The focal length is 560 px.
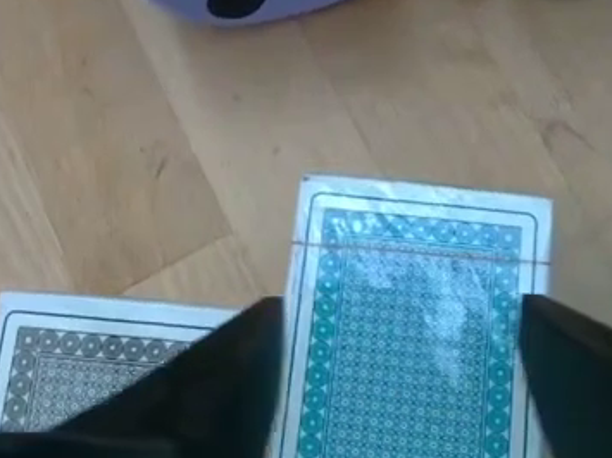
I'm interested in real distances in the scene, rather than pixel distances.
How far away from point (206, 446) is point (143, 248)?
0.112m

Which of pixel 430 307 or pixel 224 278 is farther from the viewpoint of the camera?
pixel 224 278

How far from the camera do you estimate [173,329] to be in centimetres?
14.7

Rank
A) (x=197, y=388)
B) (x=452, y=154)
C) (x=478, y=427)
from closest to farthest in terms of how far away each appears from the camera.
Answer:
(x=197, y=388) → (x=478, y=427) → (x=452, y=154)

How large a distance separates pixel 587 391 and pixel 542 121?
0.108 m

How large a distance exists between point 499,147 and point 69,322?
13.0 centimetres

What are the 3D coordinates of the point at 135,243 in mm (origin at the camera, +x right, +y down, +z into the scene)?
(-50, 4, 170)

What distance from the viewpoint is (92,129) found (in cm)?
17.8

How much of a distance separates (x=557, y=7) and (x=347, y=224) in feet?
0.327

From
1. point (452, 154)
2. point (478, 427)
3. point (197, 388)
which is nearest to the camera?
point (197, 388)

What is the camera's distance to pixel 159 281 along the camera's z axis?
0.167 metres

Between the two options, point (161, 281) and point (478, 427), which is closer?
point (478, 427)

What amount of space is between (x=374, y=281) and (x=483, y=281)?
2.8 centimetres

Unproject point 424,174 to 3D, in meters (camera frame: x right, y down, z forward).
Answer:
(0.036, -0.016, 0.165)

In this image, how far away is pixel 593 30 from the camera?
0.167m

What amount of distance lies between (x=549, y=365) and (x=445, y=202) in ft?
0.203

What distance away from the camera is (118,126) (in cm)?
17.7

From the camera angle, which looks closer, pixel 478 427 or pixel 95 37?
pixel 478 427

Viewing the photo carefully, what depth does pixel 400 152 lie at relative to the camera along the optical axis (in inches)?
6.56

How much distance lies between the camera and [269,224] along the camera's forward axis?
167 mm

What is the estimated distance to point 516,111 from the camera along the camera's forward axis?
0.542 ft

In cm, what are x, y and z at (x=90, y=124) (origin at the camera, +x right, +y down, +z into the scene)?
(-6.7, -3.3, 17.8)

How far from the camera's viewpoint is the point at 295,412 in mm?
139
